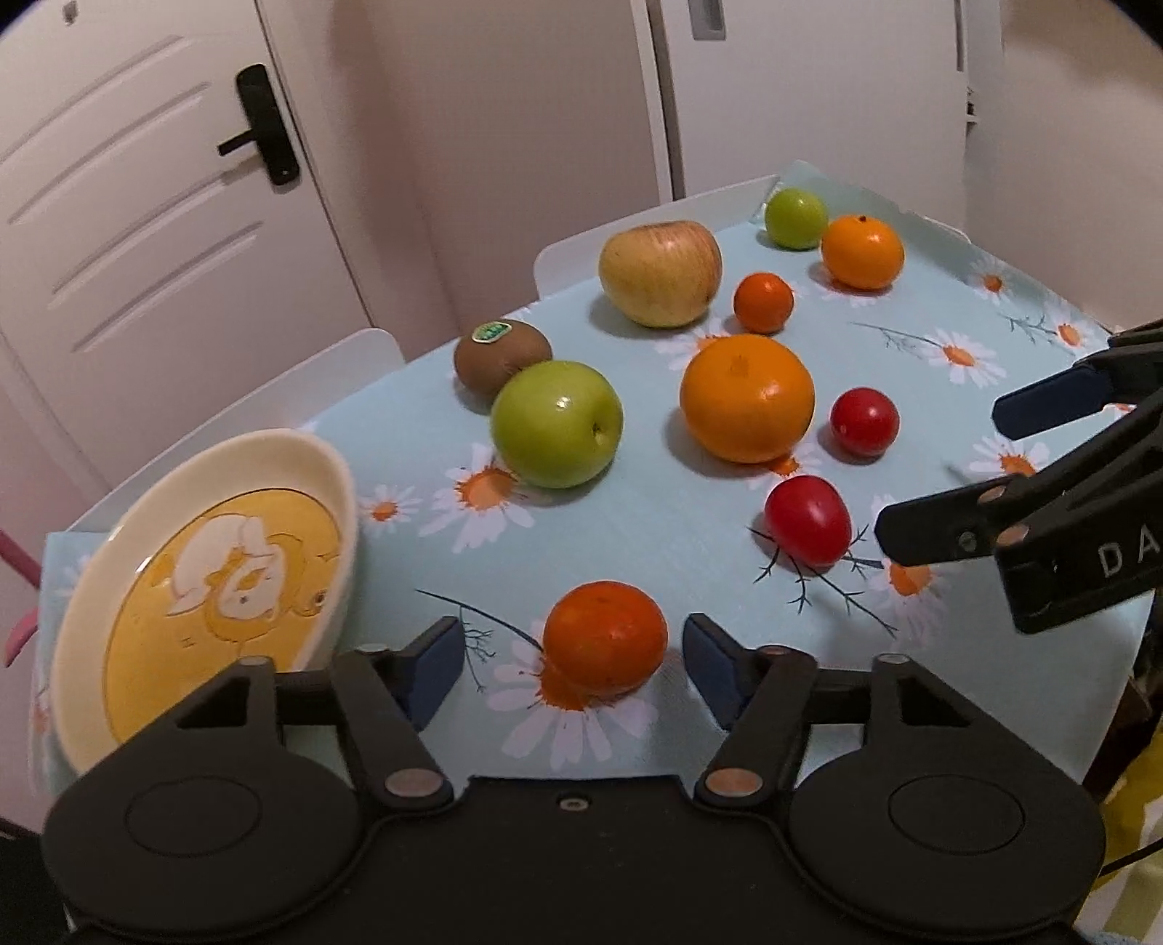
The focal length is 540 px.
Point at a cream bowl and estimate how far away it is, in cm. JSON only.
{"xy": [240, 440], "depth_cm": 25.5}
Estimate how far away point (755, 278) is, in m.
0.278
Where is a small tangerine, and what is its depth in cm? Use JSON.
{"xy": [605, 637], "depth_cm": 15.3}
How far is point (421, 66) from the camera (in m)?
0.651
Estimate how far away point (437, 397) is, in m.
0.301
